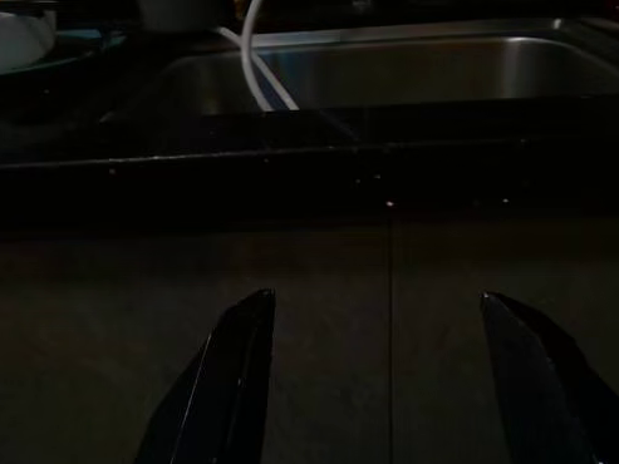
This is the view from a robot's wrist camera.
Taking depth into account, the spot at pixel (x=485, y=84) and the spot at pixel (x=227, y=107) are 13.9 in apart.
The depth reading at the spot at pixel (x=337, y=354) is 15.4 in.
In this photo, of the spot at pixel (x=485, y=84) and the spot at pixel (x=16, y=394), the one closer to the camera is the spot at pixel (x=16, y=394).
